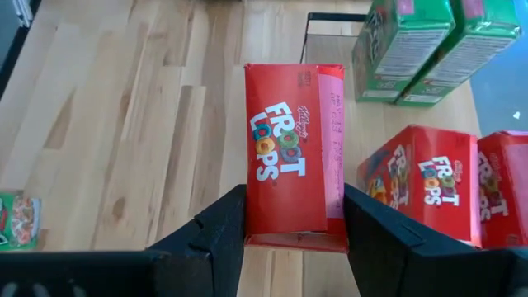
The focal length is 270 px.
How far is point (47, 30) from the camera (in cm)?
52.0
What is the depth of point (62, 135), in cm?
45.1
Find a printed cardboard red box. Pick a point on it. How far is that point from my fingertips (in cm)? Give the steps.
Where the fingertips would meet: at (295, 194), depth ≈ 10.9 cm
Printed cardboard red box: at (294, 91), depth ≈ 10.2 cm
Ahead = object depth - fingertip depth = 10.2 - 10.9 = -0.7 cm
Right of the fingertips ≈ -0.1 cm
Down from the fingertips ≈ -4.0 cm
Distance = sqrt(ahead^2 + right^2 + down^2) = sqrt((-0.7)^2 + (-0.1)^2 + (-4.0)^2) = 4.1 cm
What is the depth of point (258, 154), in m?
0.096
